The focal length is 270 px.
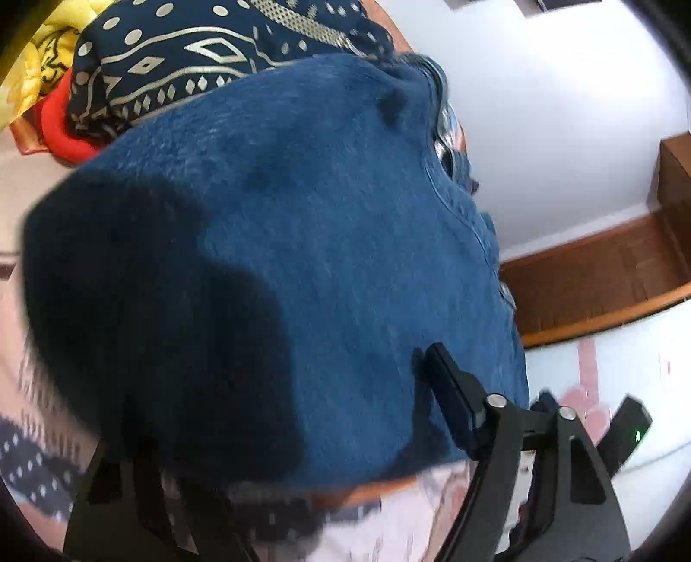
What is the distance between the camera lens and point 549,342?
0.98 metres

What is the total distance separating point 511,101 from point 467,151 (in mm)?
443

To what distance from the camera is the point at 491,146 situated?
1.26 metres

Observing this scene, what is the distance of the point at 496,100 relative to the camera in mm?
998

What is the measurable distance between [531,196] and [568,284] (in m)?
0.73

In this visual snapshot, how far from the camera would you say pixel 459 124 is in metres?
0.46

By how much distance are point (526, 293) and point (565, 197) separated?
0.83m

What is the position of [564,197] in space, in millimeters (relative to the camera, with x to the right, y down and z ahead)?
(1598, -598, 1376)

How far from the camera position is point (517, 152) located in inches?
48.63

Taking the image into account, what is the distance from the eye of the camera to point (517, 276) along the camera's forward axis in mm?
1897

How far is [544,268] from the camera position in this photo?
5.648ft

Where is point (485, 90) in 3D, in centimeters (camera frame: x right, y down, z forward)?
(72.0, -97.5, 97.1)

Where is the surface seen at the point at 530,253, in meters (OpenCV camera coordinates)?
(1.594, -0.218, 1.877)

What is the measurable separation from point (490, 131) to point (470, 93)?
0.27 meters

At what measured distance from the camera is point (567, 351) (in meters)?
0.91

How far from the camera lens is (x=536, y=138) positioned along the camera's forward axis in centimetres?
109.7
